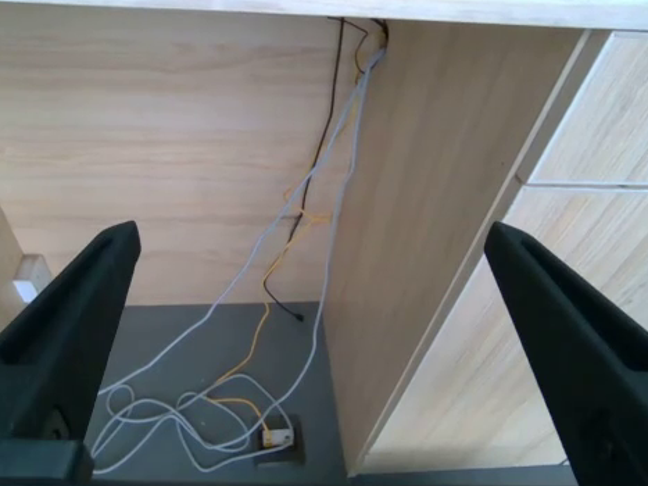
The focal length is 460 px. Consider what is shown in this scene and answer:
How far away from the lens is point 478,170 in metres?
0.470

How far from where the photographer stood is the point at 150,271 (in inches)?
42.60

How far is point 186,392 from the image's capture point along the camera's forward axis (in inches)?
40.50

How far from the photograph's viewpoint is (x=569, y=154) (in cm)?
38.3

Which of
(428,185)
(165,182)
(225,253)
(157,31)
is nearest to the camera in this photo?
(428,185)

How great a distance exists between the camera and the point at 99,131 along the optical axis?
0.812 m

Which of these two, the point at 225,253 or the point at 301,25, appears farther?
the point at 225,253

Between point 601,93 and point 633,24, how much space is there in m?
0.048

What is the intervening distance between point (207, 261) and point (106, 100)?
43.5 centimetres

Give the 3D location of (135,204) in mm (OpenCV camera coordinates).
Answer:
(-395, -79, 939)

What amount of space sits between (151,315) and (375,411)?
641 millimetres

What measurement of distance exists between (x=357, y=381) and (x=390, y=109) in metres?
0.502

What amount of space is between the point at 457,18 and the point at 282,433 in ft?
2.992

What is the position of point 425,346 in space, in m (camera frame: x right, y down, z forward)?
(0.124, 0.130, 0.592)

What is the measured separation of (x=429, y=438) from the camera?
2.603 feet

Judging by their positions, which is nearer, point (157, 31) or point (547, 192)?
point (547, 192)

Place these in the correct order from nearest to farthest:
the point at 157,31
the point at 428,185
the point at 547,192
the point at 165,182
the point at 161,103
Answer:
the point at 547,192
the point at 428,185
the point at 157,31
the point at 161,103
the point at 165,182

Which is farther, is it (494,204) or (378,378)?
(378,378)

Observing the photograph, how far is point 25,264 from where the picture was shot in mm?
951

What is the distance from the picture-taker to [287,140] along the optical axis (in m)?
0.879

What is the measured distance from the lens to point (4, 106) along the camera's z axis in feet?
2.474

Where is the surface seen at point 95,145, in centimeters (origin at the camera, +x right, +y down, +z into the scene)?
(-42.5, -18.1, 82.9)

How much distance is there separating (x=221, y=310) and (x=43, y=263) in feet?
1.412
